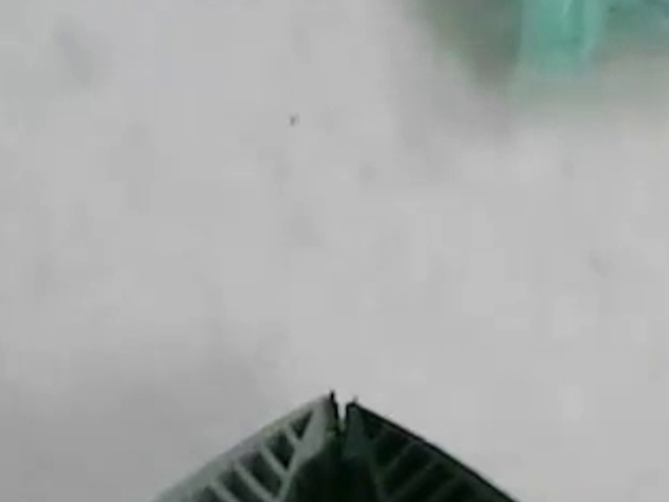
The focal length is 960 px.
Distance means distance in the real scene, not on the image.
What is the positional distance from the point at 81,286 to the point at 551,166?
8.2cm

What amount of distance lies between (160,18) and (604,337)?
95 mm

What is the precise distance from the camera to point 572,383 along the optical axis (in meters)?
0.156

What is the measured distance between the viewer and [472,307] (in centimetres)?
15.9

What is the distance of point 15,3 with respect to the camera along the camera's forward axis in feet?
0.572

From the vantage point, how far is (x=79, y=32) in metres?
0.173

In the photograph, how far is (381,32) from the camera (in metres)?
0.168

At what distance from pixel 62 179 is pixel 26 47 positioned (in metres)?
0.025

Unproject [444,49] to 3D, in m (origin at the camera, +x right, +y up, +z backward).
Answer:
(0.019, 0.035, -0.167)

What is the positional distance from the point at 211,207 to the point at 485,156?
0.157 ft

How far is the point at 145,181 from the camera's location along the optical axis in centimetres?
16.7

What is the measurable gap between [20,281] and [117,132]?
30 mm

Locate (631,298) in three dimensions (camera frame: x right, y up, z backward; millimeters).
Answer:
(50, -8, -157)

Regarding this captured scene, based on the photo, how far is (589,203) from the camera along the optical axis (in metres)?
0.161

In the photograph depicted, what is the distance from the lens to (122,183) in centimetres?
16.8

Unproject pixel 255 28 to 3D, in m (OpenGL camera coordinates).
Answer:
(-0.014, 0.039, -0.170)

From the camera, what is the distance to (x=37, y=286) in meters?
0.166

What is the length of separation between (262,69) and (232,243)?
0.031m
